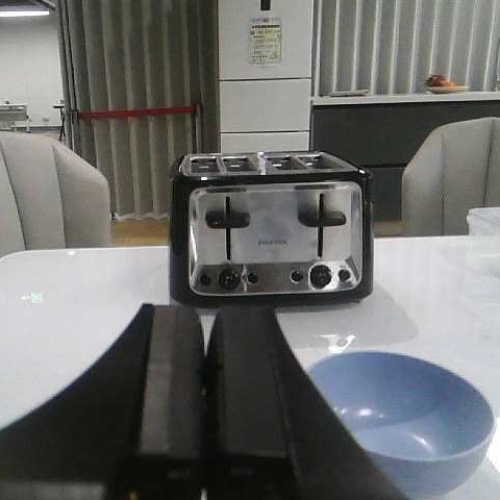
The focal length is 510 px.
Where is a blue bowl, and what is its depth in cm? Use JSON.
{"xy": [400, 420], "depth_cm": 42.2}
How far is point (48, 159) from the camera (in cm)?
161.3
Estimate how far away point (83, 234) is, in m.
1.65
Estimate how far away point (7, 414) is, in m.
0.46
